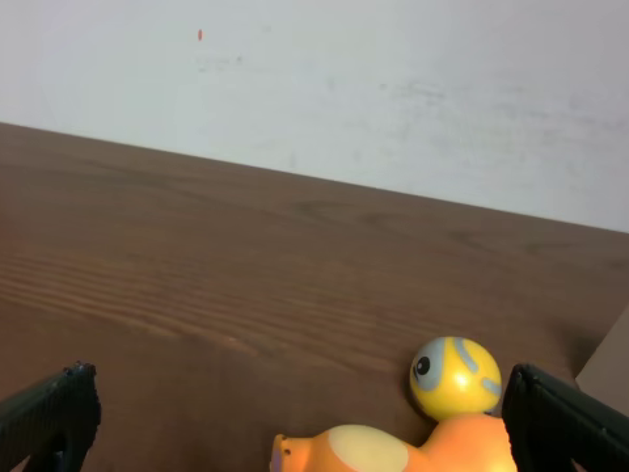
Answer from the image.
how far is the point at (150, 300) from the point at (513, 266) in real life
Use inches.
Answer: Approximately 15.3 in.
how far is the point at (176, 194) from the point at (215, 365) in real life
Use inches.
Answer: Approximately 10.8 in.
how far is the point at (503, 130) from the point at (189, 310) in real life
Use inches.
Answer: Approximately 17.9 in.
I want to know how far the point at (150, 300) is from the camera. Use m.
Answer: Estimated at 0.354 m.
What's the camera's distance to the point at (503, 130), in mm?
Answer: 563 mm or so.
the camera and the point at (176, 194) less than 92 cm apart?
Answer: Yep.
